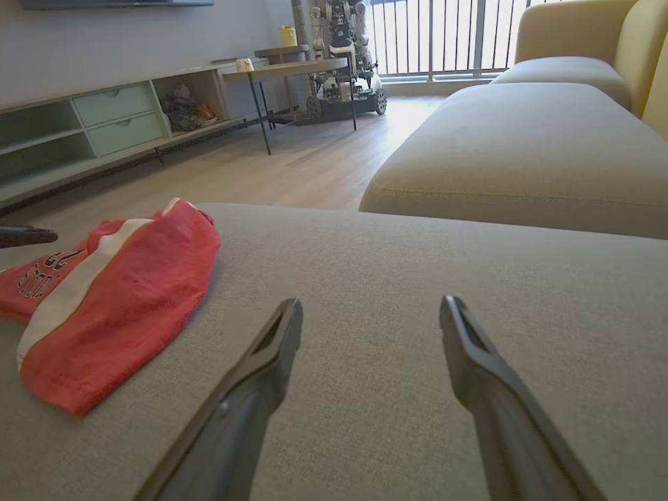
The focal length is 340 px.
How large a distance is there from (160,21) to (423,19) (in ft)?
7.935

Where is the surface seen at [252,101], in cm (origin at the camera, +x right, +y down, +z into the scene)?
(-61.3, -112.7, 276.1)

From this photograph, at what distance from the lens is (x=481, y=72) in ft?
11.216

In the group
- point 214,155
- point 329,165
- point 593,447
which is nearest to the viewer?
point 593,447

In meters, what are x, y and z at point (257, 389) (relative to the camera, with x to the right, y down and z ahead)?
(-0.017, 0.032, 0.078)

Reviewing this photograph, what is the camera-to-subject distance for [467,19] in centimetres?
330.8

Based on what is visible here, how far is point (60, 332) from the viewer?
0.250 metres

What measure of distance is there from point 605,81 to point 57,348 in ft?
6.140

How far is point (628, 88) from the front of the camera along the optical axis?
131.8cm

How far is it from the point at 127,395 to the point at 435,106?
3307 mm

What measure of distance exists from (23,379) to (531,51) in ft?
9.770

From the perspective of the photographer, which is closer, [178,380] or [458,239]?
[178,380]

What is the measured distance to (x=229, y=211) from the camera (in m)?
0.503

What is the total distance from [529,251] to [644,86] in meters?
1.494

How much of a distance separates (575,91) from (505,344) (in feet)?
4.002

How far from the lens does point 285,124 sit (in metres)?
3.057

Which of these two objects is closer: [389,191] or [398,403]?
[398,403]

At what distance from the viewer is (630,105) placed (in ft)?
4.251

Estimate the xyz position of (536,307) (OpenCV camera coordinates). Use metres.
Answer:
(0.136, 0.038, 0.217)

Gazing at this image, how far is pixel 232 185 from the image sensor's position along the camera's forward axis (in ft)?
6.060

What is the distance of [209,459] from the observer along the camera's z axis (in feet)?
0.195

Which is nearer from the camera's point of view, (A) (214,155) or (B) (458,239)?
(B) (458,239)

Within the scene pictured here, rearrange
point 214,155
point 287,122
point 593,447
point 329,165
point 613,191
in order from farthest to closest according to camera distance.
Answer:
point 287,122, point 214,155, point 329,165, point 613,191, point 593,447
